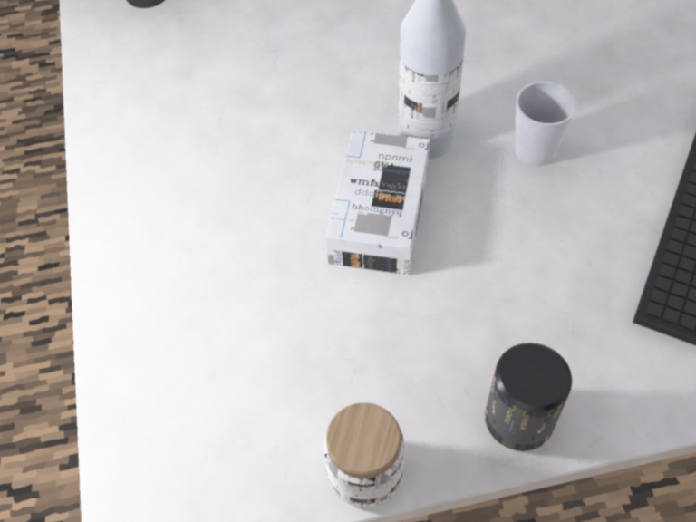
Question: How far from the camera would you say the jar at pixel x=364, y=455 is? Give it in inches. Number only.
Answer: 31.1

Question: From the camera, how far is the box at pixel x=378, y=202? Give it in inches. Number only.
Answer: 39.5

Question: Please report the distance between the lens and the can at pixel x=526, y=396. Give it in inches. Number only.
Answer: 31.6

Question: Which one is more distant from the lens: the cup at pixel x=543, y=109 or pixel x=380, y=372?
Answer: cup at pixel x=543, y=109

